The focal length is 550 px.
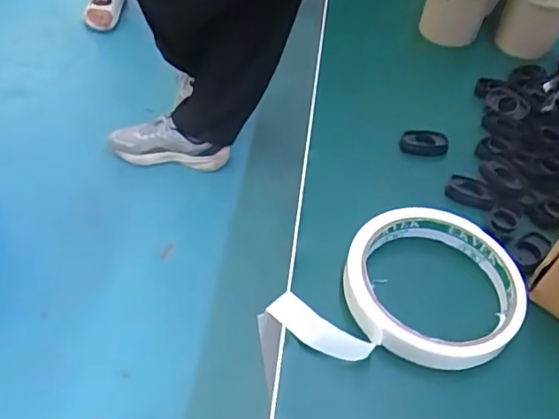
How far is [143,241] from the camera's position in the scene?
1.200m

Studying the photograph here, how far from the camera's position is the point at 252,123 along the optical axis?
1238mm

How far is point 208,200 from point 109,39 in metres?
0.562

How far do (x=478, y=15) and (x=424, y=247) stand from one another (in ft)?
0.825

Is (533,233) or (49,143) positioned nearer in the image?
(533,233)

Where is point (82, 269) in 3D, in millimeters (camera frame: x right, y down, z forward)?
(-424, 129, 1185)

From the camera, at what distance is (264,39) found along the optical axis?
1110mm

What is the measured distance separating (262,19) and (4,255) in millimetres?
724

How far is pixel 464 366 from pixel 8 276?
1.082 meters

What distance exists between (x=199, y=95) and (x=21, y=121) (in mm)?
455

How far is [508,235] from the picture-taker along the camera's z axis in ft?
1.064

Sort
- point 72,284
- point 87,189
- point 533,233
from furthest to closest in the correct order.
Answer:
1. point 87,189
2. point 72,284
3. point 533,233

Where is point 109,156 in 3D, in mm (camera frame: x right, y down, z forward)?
(-403, -127, 1303)

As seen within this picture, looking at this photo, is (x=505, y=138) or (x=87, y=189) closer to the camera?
(x=505, y=138)

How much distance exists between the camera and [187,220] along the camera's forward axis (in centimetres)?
121.5

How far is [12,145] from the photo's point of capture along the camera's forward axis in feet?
4.283

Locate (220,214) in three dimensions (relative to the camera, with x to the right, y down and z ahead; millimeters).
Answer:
(-130, 11, 1213)

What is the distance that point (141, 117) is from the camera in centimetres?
136.8

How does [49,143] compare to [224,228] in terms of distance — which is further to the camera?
[49,143]

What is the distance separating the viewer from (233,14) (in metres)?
1.041

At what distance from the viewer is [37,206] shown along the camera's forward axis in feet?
4.089

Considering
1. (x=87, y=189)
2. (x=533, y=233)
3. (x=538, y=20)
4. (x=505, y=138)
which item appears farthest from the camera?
(x=87, y=189)

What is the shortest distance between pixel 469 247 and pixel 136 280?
3.029ft
